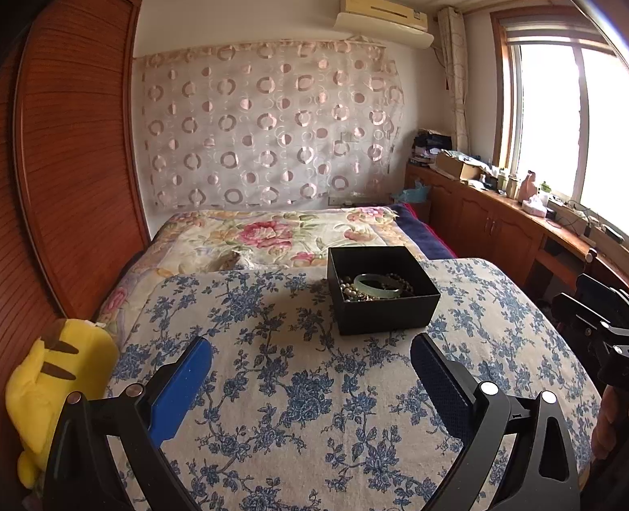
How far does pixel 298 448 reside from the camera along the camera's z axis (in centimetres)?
17.3

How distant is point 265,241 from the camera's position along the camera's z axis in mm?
1147

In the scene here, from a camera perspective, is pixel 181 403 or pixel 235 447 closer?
pixel 181 403

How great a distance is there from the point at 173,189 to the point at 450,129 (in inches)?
102.38

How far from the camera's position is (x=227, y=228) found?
126.6cm

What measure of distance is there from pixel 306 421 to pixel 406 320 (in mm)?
175

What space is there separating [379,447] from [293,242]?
1.010 metres

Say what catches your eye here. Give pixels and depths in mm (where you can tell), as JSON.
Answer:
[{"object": "wooden slatted wardrobe", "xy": [70, 186]}, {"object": "square black open-topped box", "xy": [383, 316], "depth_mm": 285}, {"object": "pale green bangle", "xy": [378, 283]}, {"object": "long wooden cabinet", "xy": [502, 230], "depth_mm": 1186}, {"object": "bright window", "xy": [575, 129]}]

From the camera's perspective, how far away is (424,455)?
6.22 inches

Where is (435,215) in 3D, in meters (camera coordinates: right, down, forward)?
(0.996, -0.339, 1.857)

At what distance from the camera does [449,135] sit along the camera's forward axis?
6.076ft

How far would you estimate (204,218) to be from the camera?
130.0 centimetres

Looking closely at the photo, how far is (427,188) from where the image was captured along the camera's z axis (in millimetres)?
1860

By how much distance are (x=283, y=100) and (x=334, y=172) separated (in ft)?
2.555

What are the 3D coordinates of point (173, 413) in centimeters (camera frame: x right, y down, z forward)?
(-4.9, 5.4, 6.3)

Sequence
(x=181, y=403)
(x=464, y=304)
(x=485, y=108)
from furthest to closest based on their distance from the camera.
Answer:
(x=485, y=108) → (x=464, y=304) → (x=181, y=403)

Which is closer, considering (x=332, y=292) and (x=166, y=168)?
(x=332, y=292)

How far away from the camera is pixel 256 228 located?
1269 millimetres
